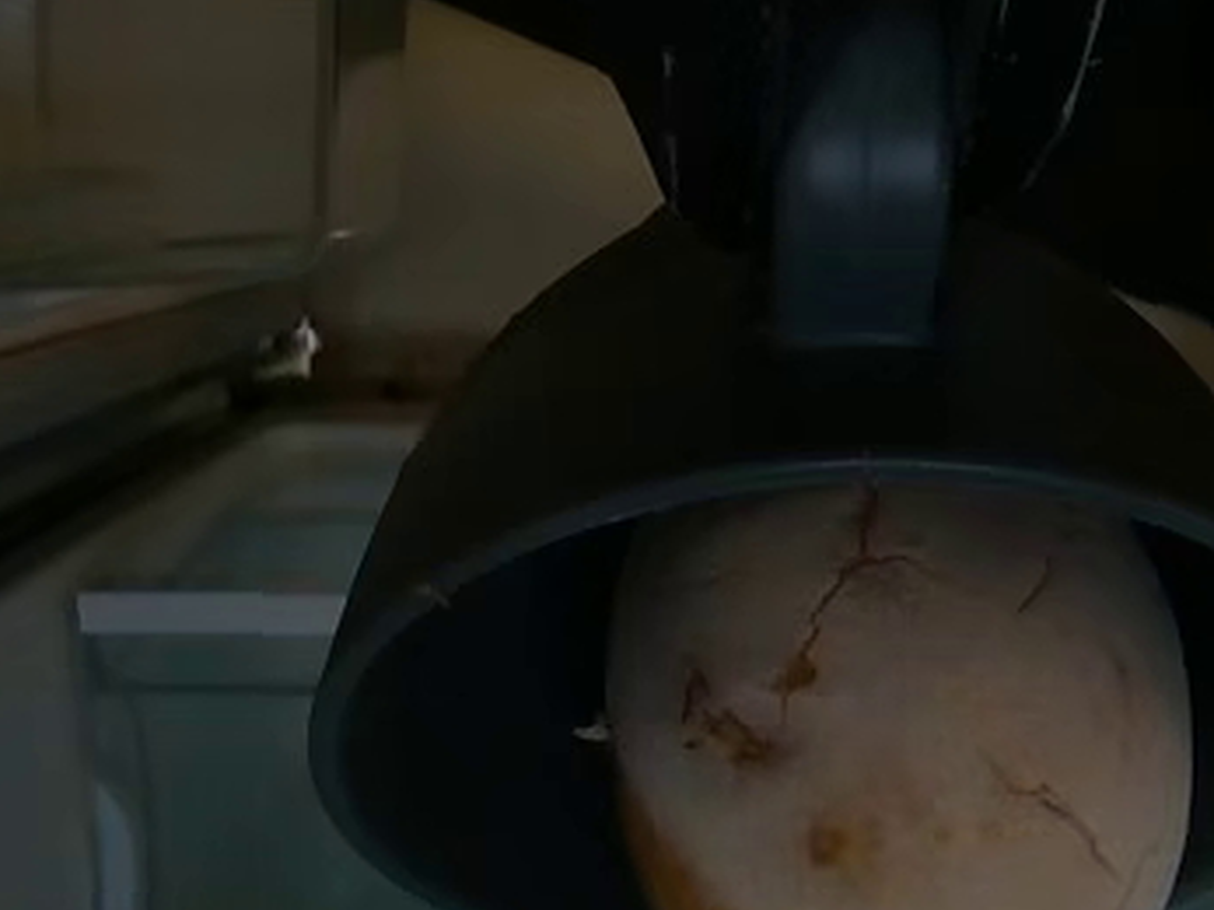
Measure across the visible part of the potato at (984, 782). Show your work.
True span: about 4.3 cm
Edge pixels: (620, 782), (1187, 782)
Span in the image = 1187 - 620 = 567 px
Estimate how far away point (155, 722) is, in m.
0.381
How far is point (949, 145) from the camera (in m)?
0.082
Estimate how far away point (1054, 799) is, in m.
0.096
